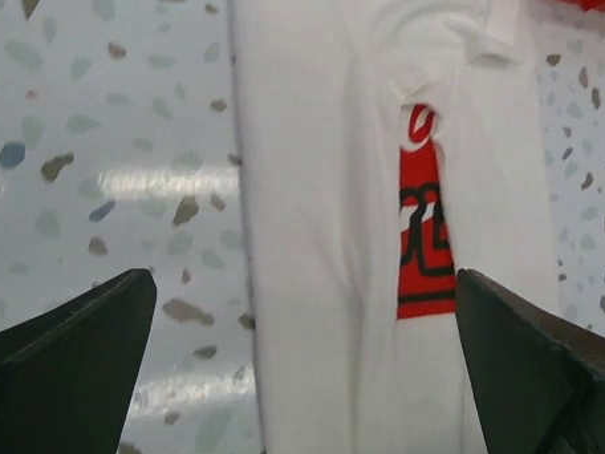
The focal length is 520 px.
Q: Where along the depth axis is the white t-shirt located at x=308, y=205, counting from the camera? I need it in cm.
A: Roughly 34.0 centimeters.
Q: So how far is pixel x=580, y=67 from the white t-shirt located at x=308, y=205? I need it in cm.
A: Roughly 30.4 centimeters.
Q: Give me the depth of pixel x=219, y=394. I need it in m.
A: That's 0.315 meters.
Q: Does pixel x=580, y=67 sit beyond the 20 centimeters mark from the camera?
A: Yes.
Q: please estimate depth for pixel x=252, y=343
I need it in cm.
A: It's about 32.4 centimeters away.
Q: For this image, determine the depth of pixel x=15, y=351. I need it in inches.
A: Pixel x=15, y=351 sits about 3.6 inches away.
